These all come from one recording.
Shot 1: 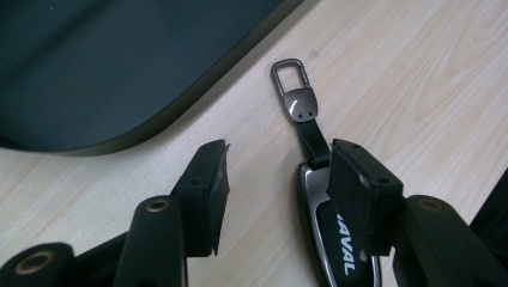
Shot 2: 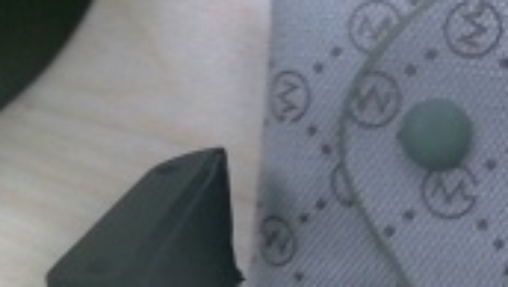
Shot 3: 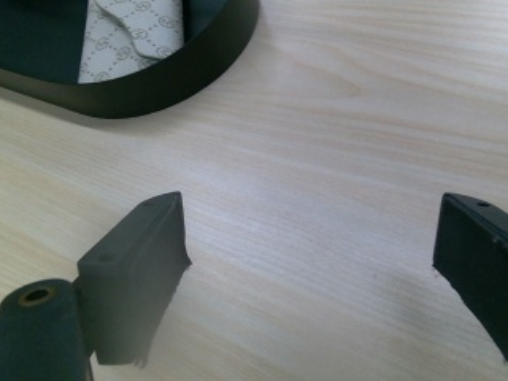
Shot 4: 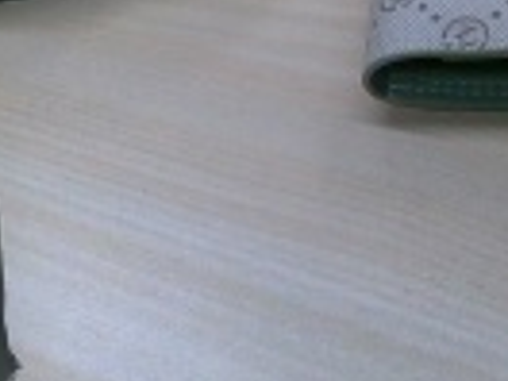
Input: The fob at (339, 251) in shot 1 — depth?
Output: 13.6 centimeters.
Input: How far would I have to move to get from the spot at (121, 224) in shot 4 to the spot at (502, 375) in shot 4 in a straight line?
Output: 8.0 centimeters.
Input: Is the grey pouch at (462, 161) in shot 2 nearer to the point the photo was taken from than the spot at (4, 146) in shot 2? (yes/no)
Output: Yes.
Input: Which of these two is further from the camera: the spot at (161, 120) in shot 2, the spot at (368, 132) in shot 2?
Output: The spot at (161, 120) in shot 2.
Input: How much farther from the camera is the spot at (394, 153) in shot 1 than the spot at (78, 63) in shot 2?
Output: 3.2 centimeters.
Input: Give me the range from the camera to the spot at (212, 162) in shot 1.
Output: 8.6 centimeters.
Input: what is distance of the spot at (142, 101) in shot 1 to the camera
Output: 15.5 centimeters.
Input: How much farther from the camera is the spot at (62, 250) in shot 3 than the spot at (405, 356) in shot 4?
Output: 2.6 centimeters.
